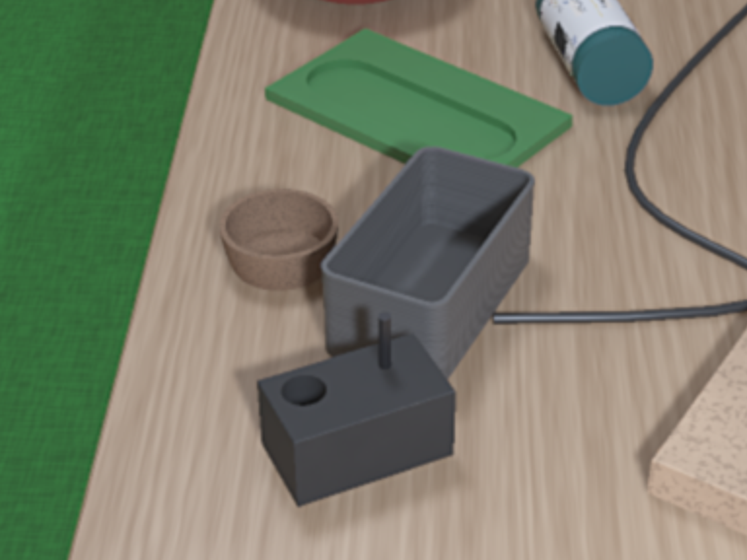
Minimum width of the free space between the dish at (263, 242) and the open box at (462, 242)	23 mm
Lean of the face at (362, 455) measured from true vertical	0 degrees
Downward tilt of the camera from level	38 degrees
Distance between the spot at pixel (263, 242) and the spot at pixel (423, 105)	172 mm
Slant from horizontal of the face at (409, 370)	0 degrees
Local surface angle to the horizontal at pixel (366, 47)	0 degrees
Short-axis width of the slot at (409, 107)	50 mm
